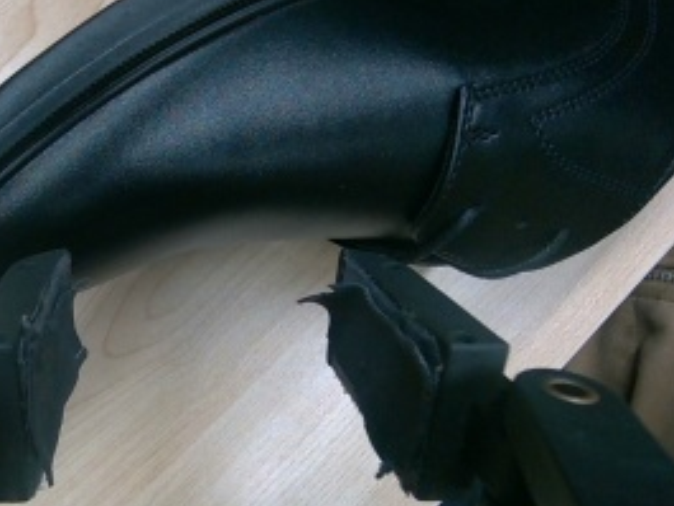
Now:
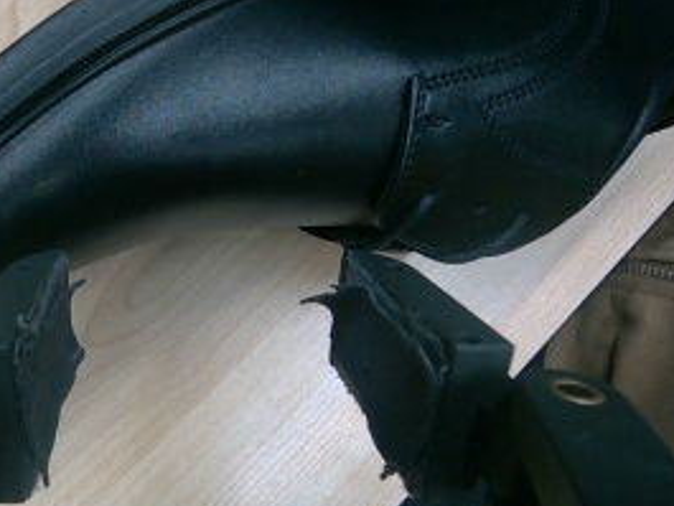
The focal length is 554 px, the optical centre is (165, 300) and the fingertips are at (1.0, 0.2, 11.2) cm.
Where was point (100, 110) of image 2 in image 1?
[140, 118]
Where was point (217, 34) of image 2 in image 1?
[261, 39]
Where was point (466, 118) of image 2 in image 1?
[514, 130]
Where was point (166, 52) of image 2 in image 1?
[209, 57]
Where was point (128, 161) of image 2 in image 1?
[166, 171]
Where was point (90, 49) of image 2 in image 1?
[131, 54]
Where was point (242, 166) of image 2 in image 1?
[284, 178]
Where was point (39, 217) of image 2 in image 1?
[70, 227]
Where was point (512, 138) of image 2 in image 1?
[560, 151]
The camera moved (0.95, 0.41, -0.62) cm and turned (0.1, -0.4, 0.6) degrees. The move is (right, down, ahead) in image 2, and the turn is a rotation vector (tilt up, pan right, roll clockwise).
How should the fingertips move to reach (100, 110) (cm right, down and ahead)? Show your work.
In image 1: (140, 118)
Lens distortion: small
With the camera's turn undone = (140, 118) rotated by (-0.1, 0.4, -0.6) degrees = (142, 119)
Shift in x = 142 - 100 = 42 px
Pixels from centre = 142 - 165 = -23 px
Depth = (focal length × move right - pixels from centre × move ahead) / shift = (554 × 0.95 - (-23) × (-0.62)) / 42 = (526.3 - 14.26) / 42 = 512.04 / 42 = 12.2 cm
Right of the camera = (x - centre x) × depth / focal length = (100 - 165) × 12.2 / 554 = -1.4 cm
Down from the camera = (y - centre y) × depth / focal length = (110 - 300) × 12.2 / 554 = -4.2 cm
Offset = (right, down, depth) - fingertips = (-1.4, -4.2, 12.2) - (1.0, 0.2, 11.2) = (-2.4, -4.4, 1.0) cm
If I closed now, would that point be between the fingertips? no
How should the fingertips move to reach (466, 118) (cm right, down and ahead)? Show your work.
In image 1: (514, 130)
Lens distortion: small
With the camera's turn undone = (514, 130) rotated by (-0.1, 0.4, -0.6) degrees = (517, 127)
Shift in x = 517 - 466 = 51 px
Pixels from centre = 517 - 165 = 352 px
Depth = (focal length × move right - pixels from centre × move ahead) / shift = (554 × 0.95 - 352 × (-0.62)) / 51 = (526.3 - (-218.24)) / 51 = 744.54 / 51 = 14.6 cm
Right of the camera = (x - centre x) × depth / focal length = (466 - 165) × 14.6 / 554 = 7.9 cm
Down from the camera = (y - centre y) × depth / focal length = (118 - 300) × 14.6 / 554 = -4.8 cm
Offset = (right, down, depth) - fingertips = (7.9, -4.8, 14.6) - (1.0, 0.2, 11.2) = (6.9, -5.0, 3.4) cm
If I closed now, would that point be between the fingertips? no
